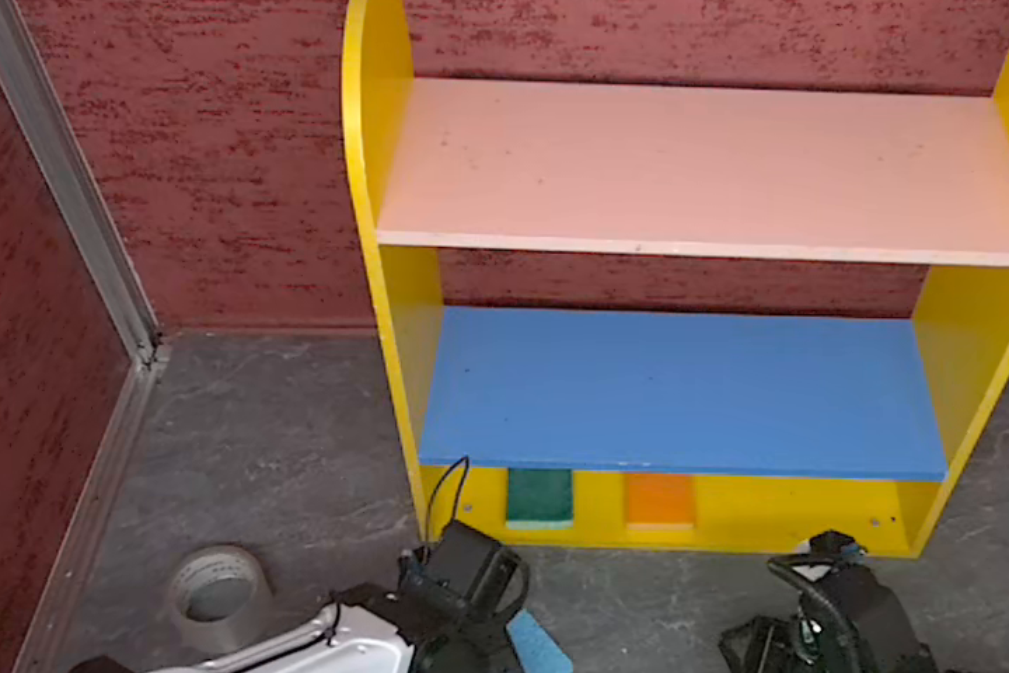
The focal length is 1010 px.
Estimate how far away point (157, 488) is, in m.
1.100
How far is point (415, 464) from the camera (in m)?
0.941
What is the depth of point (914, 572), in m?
1.039
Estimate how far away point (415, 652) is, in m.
0.649
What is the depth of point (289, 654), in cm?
57.1
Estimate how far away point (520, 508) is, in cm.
104.4
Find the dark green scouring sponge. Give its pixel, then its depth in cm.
(540, 499), 105.6 cm
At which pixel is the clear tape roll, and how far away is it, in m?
(212, 585), 1.011 m
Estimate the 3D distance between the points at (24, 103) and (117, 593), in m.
0.494
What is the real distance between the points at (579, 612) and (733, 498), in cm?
21.0
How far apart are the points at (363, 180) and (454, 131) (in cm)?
14.2
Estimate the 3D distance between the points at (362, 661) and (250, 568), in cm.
42.8
